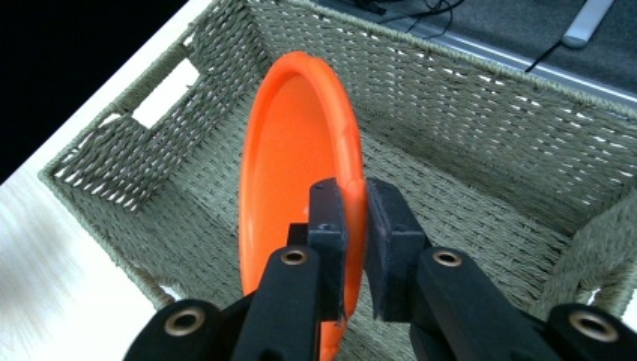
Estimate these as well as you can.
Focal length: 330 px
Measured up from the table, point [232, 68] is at 5 centimeters.
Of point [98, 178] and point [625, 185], point [98, 178] is higher.
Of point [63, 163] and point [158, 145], point [158, 145] is lower.
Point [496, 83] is 10 centimeters above the table.
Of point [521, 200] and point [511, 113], point [521, 200] is lower.
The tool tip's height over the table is 20 centimeters.
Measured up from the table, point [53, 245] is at 0 centimeters.
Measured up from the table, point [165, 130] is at 6 centimeters.
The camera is 31 centimeters above the table.
